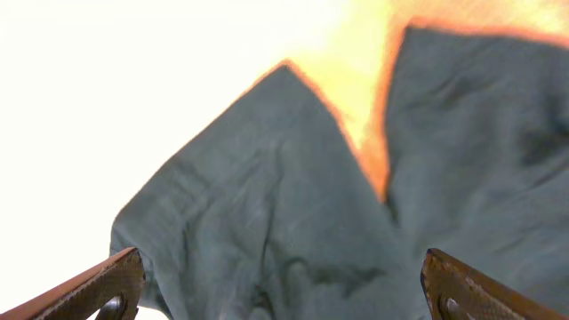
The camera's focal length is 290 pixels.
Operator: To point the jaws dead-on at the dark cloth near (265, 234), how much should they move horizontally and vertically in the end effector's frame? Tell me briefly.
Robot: You'd move 1.9 centimetres left and 11.4 centimetres down.
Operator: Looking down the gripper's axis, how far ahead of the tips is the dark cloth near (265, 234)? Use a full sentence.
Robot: The gripper's remaining advance to be level with the dark cloth near (265, 234) is 14.8 centimetres.
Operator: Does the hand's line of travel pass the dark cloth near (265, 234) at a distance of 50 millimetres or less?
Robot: No
